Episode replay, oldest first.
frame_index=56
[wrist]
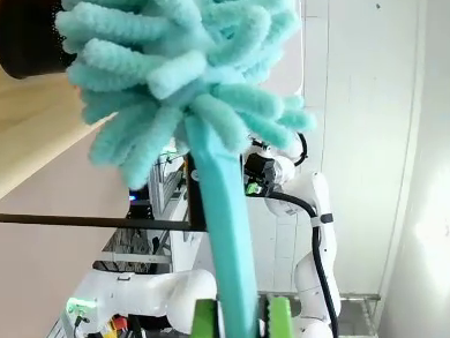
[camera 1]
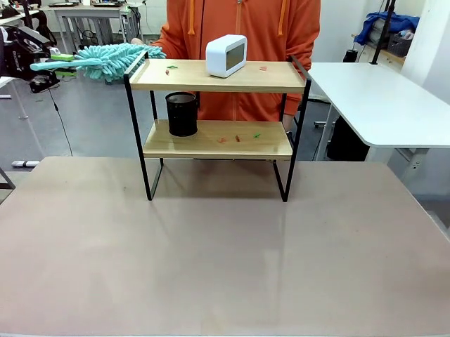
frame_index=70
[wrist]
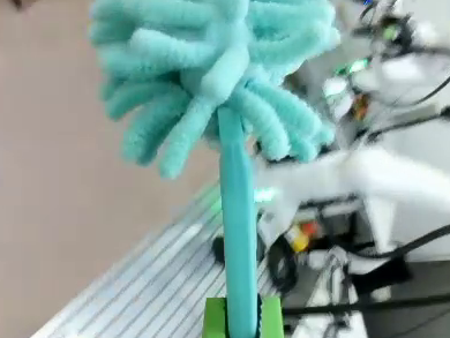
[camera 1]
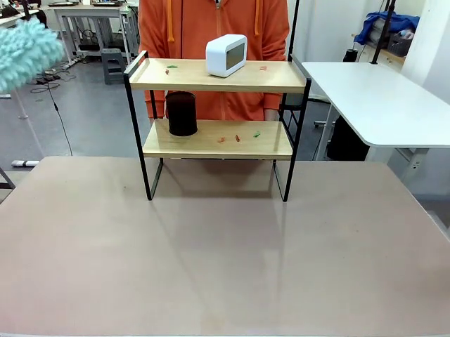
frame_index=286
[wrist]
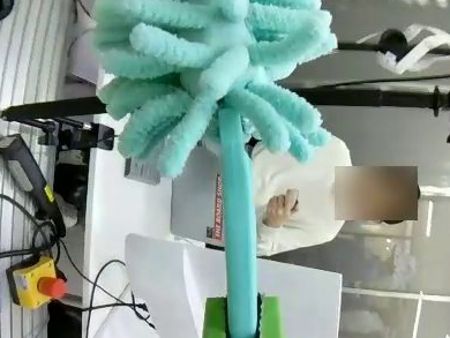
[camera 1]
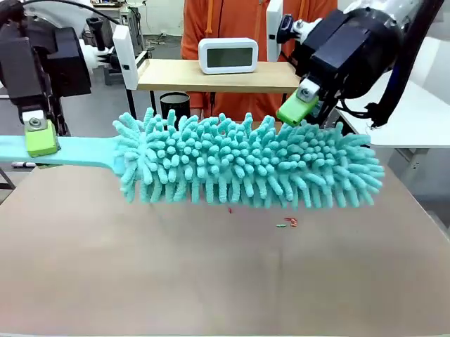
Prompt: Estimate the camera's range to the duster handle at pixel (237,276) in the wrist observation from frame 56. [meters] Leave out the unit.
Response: 0.12

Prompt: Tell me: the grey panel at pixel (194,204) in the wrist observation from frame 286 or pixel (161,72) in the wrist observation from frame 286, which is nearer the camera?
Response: pixel (161,72) in the wrist observation from frame 286

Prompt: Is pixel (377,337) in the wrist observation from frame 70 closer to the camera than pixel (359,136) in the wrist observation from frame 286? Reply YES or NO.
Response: NO

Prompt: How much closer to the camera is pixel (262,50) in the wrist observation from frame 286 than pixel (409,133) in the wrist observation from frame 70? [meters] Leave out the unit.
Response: 3.66

